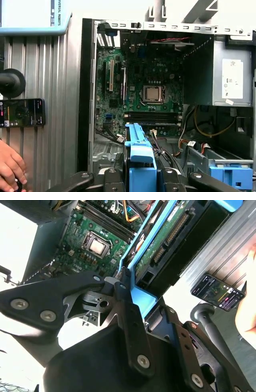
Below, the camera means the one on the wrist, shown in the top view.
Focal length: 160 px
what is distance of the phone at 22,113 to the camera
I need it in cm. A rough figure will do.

44

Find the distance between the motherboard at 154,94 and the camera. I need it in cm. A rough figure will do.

44

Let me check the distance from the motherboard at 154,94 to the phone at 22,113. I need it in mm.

375

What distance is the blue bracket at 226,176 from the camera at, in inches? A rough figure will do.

12

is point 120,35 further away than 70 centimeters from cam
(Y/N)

N

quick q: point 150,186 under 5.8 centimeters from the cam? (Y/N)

N

